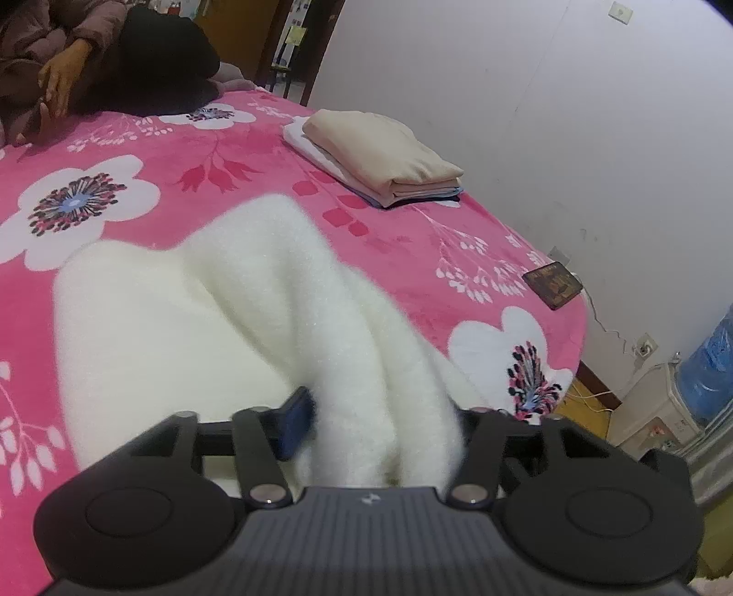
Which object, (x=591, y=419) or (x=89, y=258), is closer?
(x=89, y=258)

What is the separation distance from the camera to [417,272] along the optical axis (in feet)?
1.301

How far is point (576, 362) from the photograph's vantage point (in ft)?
1.401

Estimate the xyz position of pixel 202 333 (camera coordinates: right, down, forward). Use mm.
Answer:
(-83, 9, 158)

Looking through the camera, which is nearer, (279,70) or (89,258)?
(89,258)

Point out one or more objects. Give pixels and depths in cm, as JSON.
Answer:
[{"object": "white fleece garment", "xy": [192, 330], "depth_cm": 15.7}, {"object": "bed", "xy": [151, 183], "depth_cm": 36.4}]

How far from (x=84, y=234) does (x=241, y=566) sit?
15.02 inches

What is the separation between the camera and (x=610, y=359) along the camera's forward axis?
3.771 feet

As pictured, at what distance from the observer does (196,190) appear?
386 mm

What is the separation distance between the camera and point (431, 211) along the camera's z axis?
549mm

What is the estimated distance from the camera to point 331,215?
17.38 inches

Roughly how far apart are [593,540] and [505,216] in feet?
4.703

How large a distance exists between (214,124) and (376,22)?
1406mm

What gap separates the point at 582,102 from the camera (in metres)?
0.907

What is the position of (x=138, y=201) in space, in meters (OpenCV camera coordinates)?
(-0.280, -0.138, 0.330)

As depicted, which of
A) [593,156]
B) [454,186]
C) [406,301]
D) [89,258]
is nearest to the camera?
[89,258]

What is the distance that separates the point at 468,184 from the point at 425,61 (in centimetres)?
64.4

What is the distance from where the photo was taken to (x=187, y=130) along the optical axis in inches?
20.00
